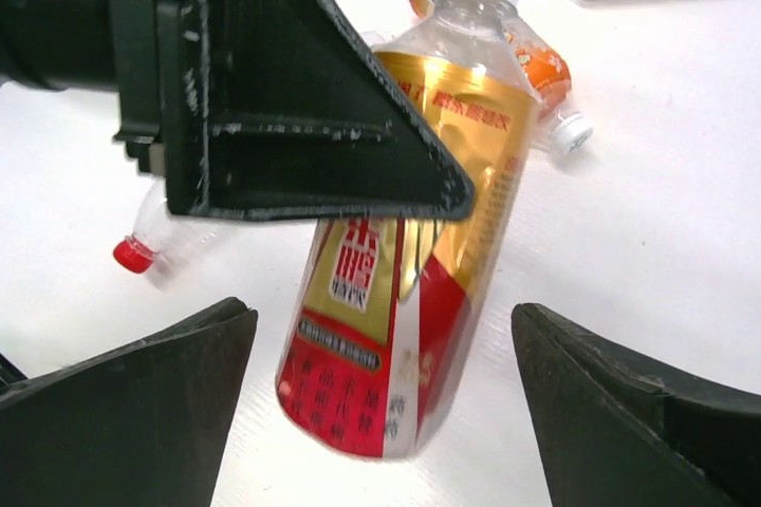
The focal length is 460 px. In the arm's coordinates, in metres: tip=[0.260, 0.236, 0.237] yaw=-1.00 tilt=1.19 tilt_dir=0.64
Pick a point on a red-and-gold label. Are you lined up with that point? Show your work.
Red-and-gold label: pixel (398, 306)
Where the gripper would land if it went straight down: (381, 307)
Error right in the image ≈ 0.007 m
Error up in the image ≈ -0.001 m
Image right, in the arm's axes = (cos(yaw), sin(yaw)) = (cos(-1.00), sin(-1.00)) = (0.540, -0.841)
Image up, in the arm's axes = (-sin(yaw), cos(yaw)) = (0.841, 0.540)
Move = error right * image right + error up * image up = 0.007 * (0.540, -0.841) + (-0.001) * (0.841, 0.540) = (0.003, -0.006) m
New position = tip + move = (0.260, 0.236) + (0.003, -0.006) = (0.263, 0.230) m
Length of the move = sqrt(0.003^2 + (-0.006)^2) = 0.007 m
Lined up (within 0.02 m)? 0.007 < 0.02, so yes
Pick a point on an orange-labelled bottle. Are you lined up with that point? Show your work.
Orange-labelled bottle: pixel (541, 63)
Where the gripper would land if it went straight down: (381, 307)
Error right in the image ≈ 0.094 m
Error up in the image ≈ 0.220 m
Image right, in the arm's axes = (cos(yaw), sin(yaw)) = (cos(-1.00), sin(-1.00)) = (0.540, -0.841)
Image up, in the arm's axes = (-sin(yaw), cos(yaw)) = (0.841, 0.540)
Move = error right * image right + error up * image up = 0.094 * (0.540, -0.841) + 0.220 * (0.841, 0.540) = (0.236, 0.040) m
New position = tip + move = (0.260, 0.236) + (0.236, 0.040) = (0.496, 0.276) m
Length of the move = sqrt(0.236^2 + 0.040^2) = 0.239 m
Lined up (within 0.02 m)? 0.239 >= 0.02, so no
